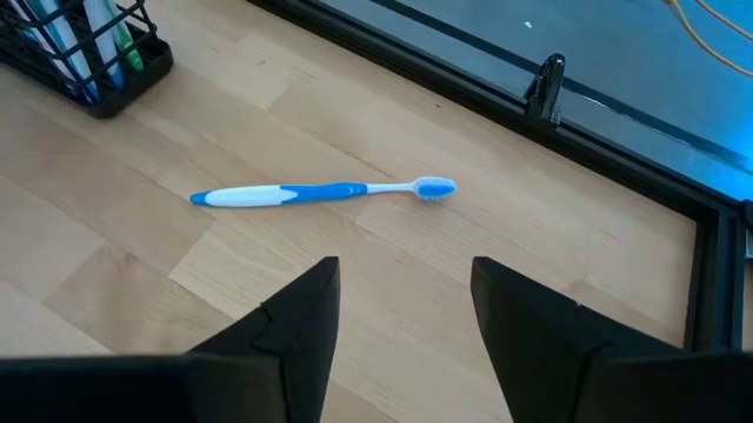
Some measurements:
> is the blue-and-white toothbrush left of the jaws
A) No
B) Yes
B
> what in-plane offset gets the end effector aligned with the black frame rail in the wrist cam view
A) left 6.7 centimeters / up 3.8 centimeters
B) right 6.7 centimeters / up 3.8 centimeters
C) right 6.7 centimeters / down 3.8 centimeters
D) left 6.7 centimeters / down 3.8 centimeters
B
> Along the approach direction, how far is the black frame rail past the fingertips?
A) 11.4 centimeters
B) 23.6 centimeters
B
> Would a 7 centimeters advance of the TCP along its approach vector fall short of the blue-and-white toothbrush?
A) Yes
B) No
A
